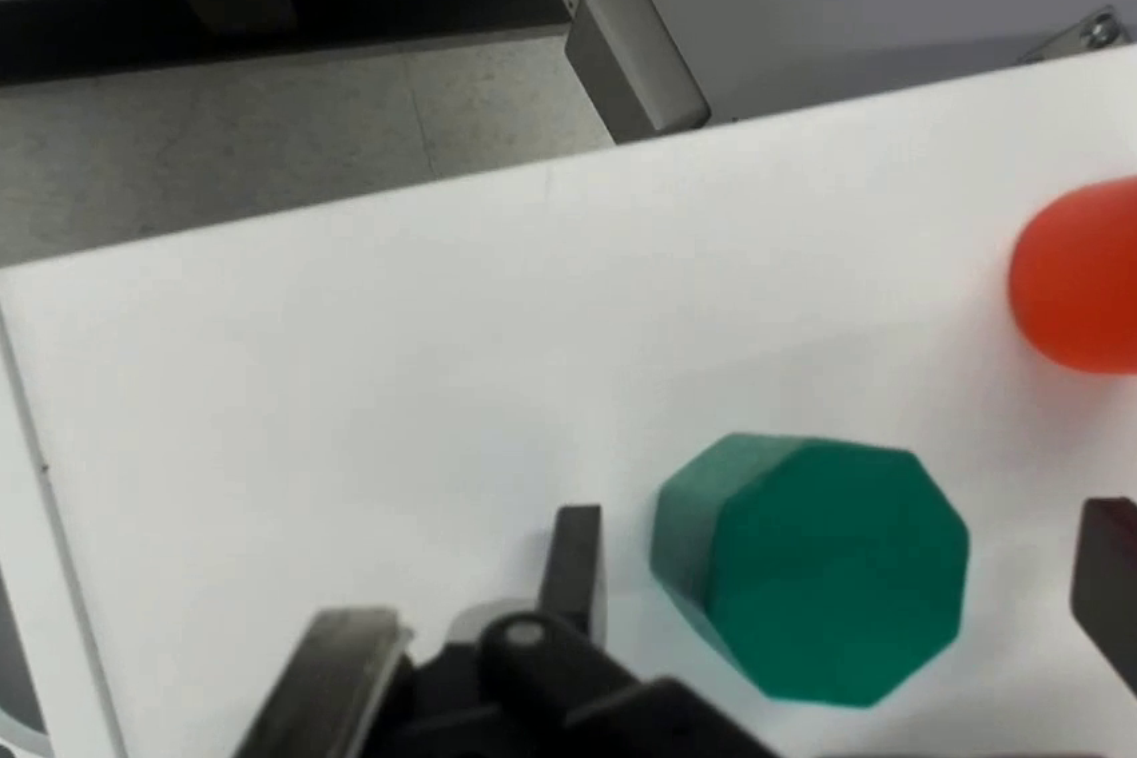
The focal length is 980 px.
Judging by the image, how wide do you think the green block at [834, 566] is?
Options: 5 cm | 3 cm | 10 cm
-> 5 cm
